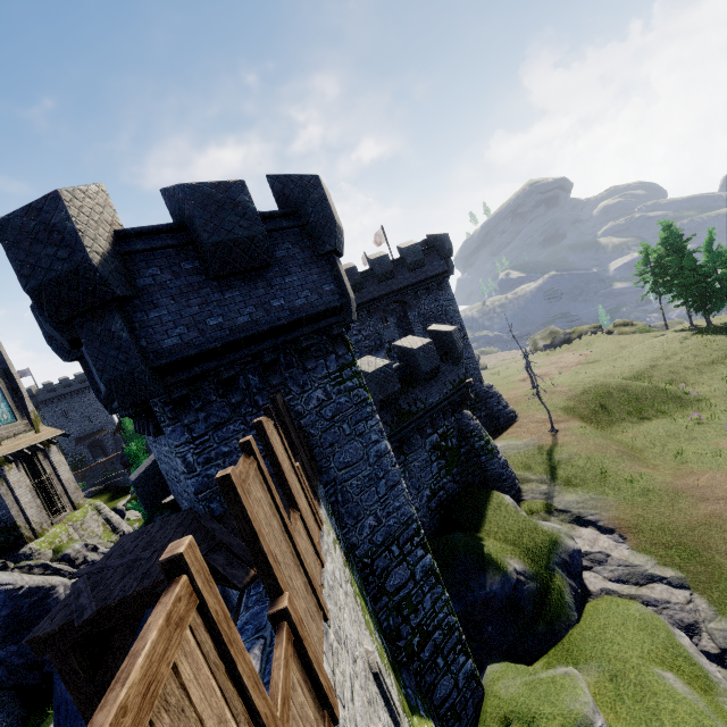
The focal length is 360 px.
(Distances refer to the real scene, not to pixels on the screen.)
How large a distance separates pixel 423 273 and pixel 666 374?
23285 millimetres

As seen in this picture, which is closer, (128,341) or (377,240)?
(128,341)

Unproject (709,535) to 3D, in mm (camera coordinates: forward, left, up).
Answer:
(14055, -13374, -6654)

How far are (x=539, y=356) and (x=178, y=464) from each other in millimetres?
72138

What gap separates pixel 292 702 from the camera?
2.39m

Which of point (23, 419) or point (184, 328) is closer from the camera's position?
point (184, 328)

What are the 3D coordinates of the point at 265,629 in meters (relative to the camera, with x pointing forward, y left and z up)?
(3.99, 1.08, -2.92)

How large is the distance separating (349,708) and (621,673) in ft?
35.6

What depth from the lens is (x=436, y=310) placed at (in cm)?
2872

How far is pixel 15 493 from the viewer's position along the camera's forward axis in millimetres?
22578

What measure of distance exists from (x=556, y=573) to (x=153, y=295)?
53.9 feet

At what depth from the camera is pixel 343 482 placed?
930 centimetres

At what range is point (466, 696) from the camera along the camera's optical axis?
1084 cm

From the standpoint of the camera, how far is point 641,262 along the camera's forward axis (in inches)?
1928

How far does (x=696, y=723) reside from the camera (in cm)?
789

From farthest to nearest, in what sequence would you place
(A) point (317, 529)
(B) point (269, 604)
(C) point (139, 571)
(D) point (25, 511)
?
(D) point (25, 511)
(C) point (139, 571)
(A) point (317, 529)
(B) point (269, 604)

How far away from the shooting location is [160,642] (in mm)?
1405

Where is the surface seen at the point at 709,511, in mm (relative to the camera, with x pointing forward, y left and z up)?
(14961, -14236, -6101)

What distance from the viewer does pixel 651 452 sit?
21.0 m

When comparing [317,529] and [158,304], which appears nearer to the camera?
[317,529]

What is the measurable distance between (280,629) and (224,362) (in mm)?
5679

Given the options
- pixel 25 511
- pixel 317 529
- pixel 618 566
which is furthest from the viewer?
pixel 25 511

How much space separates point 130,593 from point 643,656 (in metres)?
13.4
